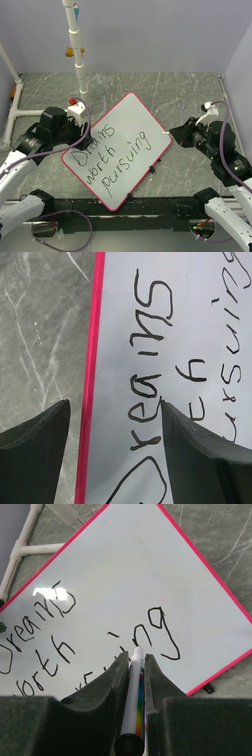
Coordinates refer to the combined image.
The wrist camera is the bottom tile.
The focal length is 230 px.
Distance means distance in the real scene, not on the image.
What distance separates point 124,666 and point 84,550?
0.28 meters

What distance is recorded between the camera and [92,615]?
0.37m

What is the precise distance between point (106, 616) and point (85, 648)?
0.208 ft

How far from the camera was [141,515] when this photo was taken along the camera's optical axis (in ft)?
1.05

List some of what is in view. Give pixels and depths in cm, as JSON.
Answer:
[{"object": "board", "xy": [139, 567], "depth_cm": 34.3}, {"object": "white marker", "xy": [134, 703], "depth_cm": 9.8}]

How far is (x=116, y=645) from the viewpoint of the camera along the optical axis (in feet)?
1.20

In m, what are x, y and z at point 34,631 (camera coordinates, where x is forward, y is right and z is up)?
(0.388, -0.149, -0.002)

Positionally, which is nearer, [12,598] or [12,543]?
[12,598]

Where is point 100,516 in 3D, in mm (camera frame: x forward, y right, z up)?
(336, -37, 167)

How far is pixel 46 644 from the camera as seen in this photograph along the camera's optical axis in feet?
1.27

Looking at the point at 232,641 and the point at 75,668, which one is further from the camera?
the point at 75,668

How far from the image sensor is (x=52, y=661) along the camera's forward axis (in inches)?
15.28

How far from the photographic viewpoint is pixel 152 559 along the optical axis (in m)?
0.33

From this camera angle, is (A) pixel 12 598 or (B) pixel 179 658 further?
(A) pixel 12 598

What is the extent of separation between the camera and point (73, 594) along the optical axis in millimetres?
372

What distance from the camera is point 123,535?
0.34 m

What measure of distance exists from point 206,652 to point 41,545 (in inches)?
24.08

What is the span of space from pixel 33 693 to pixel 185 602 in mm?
298
